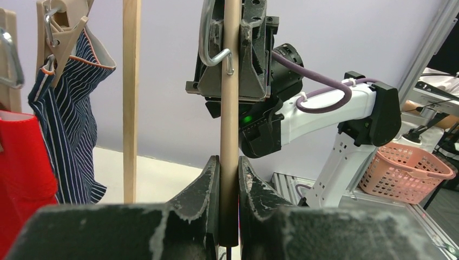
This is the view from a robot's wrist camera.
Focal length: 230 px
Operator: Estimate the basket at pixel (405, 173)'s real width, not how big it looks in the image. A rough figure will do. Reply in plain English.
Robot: It's about 260 mm across.
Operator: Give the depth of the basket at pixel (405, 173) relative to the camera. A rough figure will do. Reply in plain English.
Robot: 833 mm.
